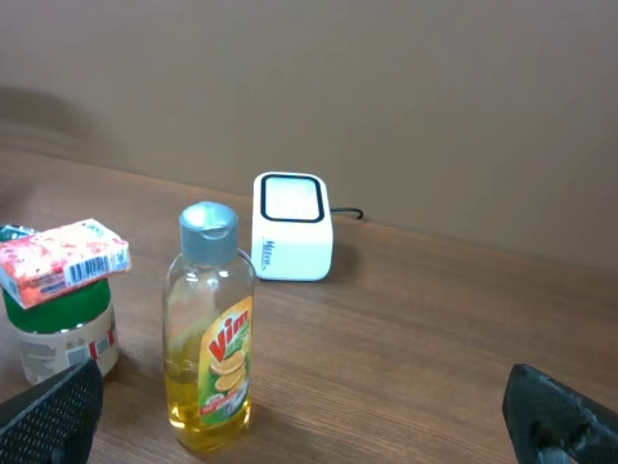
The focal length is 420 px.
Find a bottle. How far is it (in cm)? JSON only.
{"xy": [211, 276], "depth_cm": 22.7}
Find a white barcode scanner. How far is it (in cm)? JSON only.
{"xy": [291, 246], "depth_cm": 45.4}
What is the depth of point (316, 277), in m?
0.472
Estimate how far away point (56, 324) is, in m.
0.276
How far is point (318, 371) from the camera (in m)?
0.351
